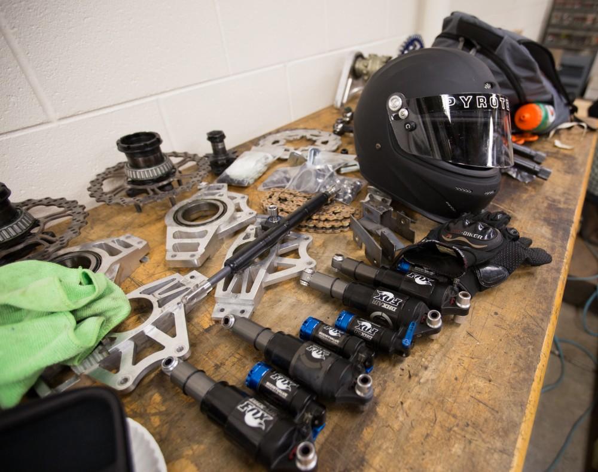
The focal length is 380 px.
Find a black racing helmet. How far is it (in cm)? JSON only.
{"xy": [434, 132], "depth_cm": 50.3}
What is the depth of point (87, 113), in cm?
62.1
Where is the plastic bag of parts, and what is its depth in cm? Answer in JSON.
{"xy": [246, 168], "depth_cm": 70.2}
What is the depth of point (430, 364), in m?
0.38
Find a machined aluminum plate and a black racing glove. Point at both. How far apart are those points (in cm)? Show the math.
Machined aluminum plate: pixel (142, 338), depth ≈ 41.3 cm
Black racing glove: pixel (475, 250), depth ≈ 44.2 cm
Gap in the image plane ≈ 39.2 cm
Depth gap = 44.2 − 41.3 = 2.9 cm
Straight-line distance = √(gap in the image plane² + depth gap²) = √(39.2² + 2.9²) = 39.3 cm
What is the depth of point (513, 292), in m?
0.44
